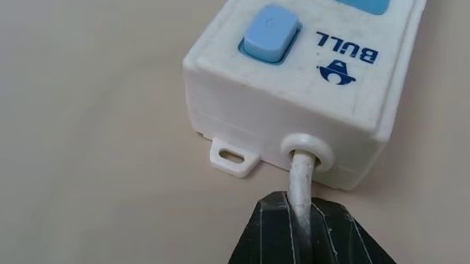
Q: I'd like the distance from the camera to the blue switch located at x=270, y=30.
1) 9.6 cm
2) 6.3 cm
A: 1
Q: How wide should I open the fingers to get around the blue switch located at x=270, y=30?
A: 1.3 cm.
